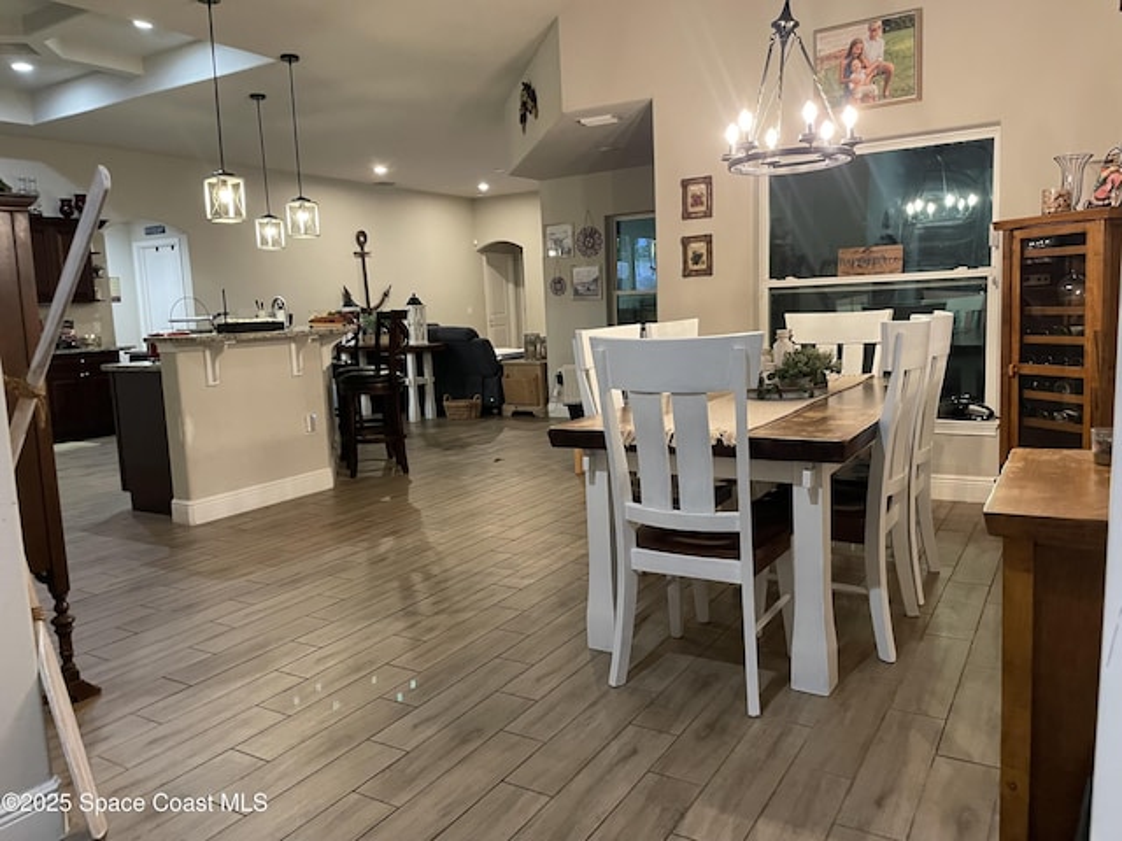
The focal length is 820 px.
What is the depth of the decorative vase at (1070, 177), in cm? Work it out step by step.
Opposite edges: (1083, 152), (1069, 209)
Physical span ≈ 28.2 cm
Span in the image = sqrt((1083 - 1069)^2 + (209 - 152)^2) = 59 px
Distance = focal length * physical span / span in the image = 820 * 28.2 / 59 = 391.9 cm
